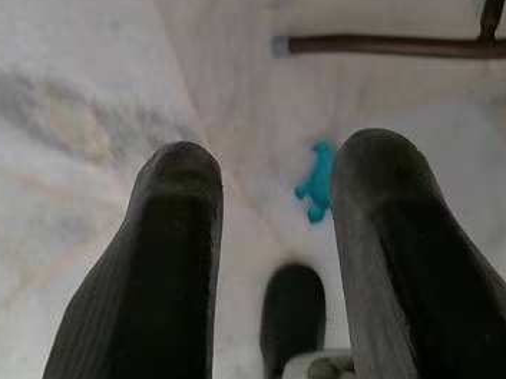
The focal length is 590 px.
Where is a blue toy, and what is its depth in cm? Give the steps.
Position in the image: (314, 188)
Edge pixels: (310, 221), (318, 143)
Apparent span = sqrt((318 - 310)**2 + (221 - 143)**2) = 78 px
True span ~ 9.0 cm
Distance from the camera = focal length * true span / apparent span = 590 * 9.0 / 78 = 68.1 cm
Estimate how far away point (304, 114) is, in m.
0.683
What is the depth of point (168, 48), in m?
0.693
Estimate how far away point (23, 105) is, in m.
0.682
